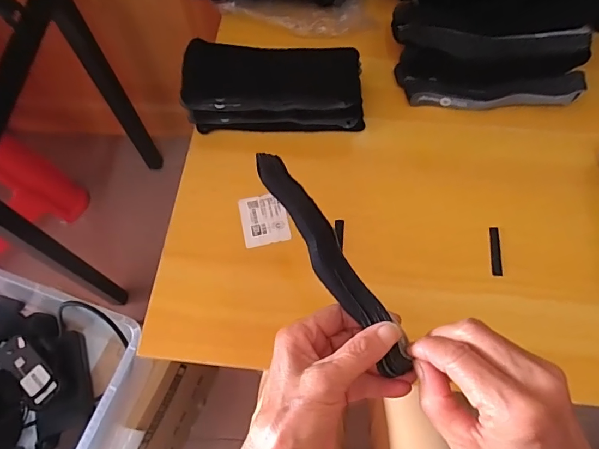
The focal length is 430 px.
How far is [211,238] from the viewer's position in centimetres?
45.7

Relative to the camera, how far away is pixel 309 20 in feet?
1.88

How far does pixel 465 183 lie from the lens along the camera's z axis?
0.49 metres

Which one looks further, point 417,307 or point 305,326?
point 417,307

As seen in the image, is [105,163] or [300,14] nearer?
[300,14]

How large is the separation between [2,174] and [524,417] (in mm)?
934

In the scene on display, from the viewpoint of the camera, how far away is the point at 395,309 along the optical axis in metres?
0.43

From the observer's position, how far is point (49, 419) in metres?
0.57

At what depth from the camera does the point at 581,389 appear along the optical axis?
0.40m

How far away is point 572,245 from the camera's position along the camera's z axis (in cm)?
45.3

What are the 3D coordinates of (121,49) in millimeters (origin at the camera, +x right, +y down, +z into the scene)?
(-347, -340, 843)

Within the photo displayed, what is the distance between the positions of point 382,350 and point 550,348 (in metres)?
0.24

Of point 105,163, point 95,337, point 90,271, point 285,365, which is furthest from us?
point 105,163

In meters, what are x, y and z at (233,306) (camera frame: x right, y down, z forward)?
(-0.066, 0.082, 0.434)

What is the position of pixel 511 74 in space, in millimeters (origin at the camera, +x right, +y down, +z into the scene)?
(248, -175, 507)

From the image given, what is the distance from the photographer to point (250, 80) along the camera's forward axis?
0.50 meters

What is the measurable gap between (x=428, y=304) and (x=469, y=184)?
15.2 cm

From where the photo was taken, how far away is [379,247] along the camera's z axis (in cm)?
46.3

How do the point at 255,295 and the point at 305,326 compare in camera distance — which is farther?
the point at 255,295

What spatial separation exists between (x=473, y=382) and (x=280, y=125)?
37.5 cm

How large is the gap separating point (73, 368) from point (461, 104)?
0.60 m

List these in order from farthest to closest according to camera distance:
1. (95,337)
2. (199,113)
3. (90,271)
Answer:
(90,271)
(95,337)
(199,113)

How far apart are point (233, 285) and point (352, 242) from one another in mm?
133
